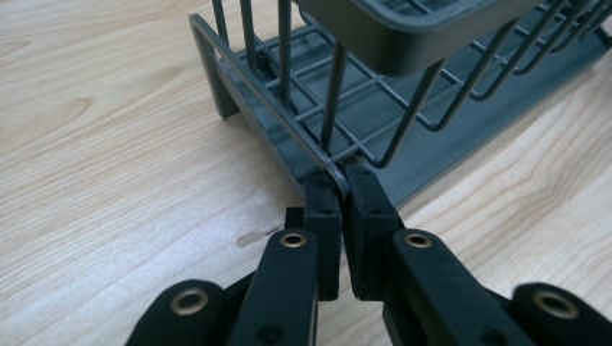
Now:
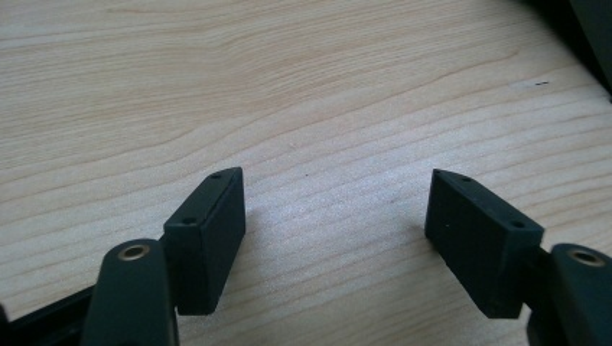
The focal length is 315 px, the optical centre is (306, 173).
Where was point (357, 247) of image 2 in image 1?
out of view
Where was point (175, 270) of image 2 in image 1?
on the gripper
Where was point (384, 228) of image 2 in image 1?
out of view
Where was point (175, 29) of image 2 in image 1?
out of view
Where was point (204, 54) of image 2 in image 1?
out of view
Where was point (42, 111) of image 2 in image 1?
out of view
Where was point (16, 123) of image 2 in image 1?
out of view
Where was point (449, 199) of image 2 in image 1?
on the gripper
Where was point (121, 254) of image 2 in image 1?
on the gripper
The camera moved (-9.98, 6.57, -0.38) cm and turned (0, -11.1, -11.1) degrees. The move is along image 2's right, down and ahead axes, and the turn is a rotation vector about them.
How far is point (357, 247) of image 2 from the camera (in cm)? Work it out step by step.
In image 1: out of view, so can't triangulate
Depth: about 10.5 cm
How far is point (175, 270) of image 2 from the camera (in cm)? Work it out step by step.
In image 1: it moves with the camera, so can't triangulate
Depth: about 6.7 cm
